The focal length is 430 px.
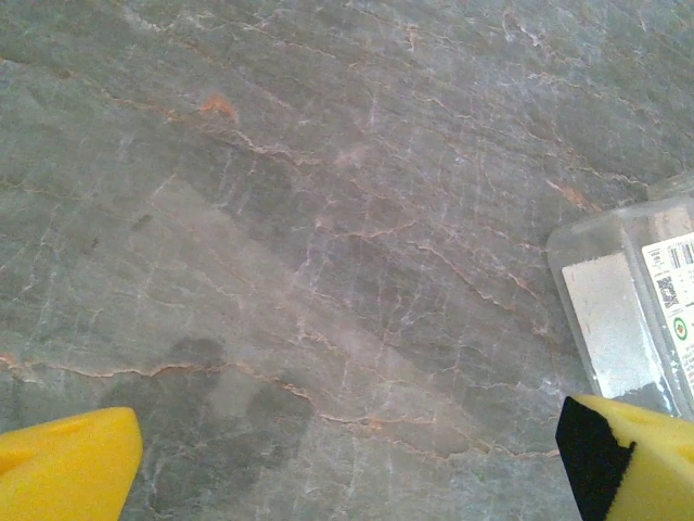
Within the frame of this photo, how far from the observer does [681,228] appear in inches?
9.58

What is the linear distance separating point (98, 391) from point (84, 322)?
0.029m

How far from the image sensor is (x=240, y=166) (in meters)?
0.218

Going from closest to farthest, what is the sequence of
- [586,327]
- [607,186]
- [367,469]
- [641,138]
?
[367,469] → [586,327] → [607,186] → [641,138]

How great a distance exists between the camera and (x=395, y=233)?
0.240m

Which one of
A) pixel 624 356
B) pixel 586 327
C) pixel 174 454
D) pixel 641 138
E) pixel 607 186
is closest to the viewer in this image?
pixel 174 454

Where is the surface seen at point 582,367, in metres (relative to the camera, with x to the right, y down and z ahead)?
(0.150, 0.066, 0.263)

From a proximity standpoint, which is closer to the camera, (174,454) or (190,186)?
(174,454)

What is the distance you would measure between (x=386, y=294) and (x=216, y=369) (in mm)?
94

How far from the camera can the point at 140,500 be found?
0.172 m

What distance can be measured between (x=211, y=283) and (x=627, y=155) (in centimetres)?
32.0

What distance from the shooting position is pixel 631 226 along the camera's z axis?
0.750 ft

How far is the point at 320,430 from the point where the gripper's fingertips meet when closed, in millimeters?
118

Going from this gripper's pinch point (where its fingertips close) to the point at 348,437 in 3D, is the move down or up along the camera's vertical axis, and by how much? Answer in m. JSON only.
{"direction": "down", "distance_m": 0.051}

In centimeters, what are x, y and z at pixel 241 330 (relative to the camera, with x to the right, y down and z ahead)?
(-4.7, 3.2, 20.0)

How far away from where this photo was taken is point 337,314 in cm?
21.8

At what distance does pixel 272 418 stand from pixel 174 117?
0.154 m

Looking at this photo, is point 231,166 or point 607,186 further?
point 607,186

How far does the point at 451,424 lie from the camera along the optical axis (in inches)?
8.88

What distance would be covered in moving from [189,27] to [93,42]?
4.8 centimetres

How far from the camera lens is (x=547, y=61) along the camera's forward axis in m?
0.318

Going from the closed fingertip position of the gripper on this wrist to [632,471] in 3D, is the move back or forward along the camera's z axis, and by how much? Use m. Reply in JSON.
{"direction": "back", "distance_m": 0.026}

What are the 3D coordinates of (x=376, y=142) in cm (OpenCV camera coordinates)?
(2.1, -6.9, 25.0)

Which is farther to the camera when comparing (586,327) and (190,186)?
(586,327)

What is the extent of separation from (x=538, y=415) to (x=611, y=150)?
0.208 metres

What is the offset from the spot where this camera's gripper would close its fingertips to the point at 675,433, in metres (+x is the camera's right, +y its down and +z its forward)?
(0.053, -0.007, -0.024)

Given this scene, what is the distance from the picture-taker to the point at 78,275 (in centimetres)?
18.3
